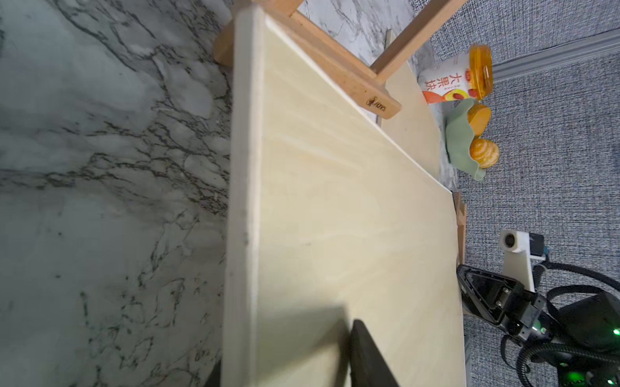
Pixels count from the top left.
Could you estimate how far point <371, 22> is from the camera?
Its depth is about 36.7 cm.
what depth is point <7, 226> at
9.2 cm, roughly.
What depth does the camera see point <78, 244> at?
Looks like 10.9 cm.
